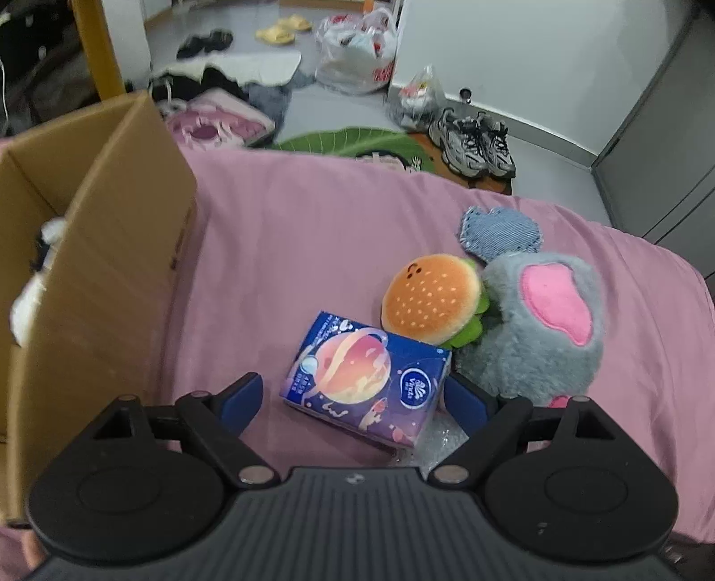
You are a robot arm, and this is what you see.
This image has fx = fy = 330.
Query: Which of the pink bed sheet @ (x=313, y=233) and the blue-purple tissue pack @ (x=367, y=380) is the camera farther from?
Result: The pink bed sheet
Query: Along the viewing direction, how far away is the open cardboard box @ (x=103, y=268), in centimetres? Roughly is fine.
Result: Approx. 11 centimetres
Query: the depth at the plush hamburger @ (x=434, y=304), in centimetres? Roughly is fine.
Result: Approx. 16 centimetres
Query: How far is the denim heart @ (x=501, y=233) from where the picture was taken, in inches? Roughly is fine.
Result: Approx. 8 inches
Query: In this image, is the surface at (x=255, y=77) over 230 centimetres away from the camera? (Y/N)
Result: N
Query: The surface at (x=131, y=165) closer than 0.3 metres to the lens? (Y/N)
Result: Y
